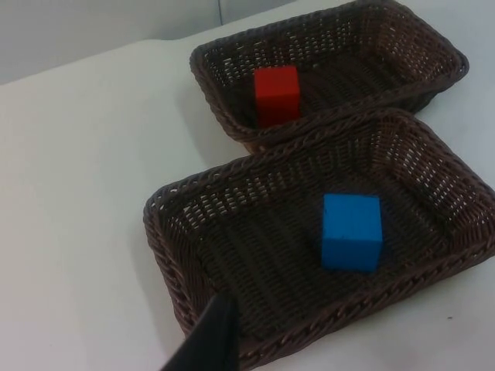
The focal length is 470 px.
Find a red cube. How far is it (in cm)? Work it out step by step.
Position in the image: (277, 90)
Opposite edges: (256, 98), (299, 95)
Span in the image = √((299 - 256)² + (98 - 95)²) = 43 px
Physical span ≈ 4.8 cm
Depth = focal length × physical span / span in the image = 470 × 4.8 / 43 = 52.5 cm
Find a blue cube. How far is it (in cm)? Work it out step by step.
Position in the image: (351, 241)
Opposite edges: (351, 270), (354, 195)
Span in the image = √((354 - 351)² + (270 - 195)²) = 75 px
Physical span ≈ 6.9 cm
Depth = focal length × physical span / span in the image = 470 × 6.9 / 75 = 43.2 cm
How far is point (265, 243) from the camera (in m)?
0.464
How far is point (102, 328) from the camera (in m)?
0.428
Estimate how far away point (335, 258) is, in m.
0.426
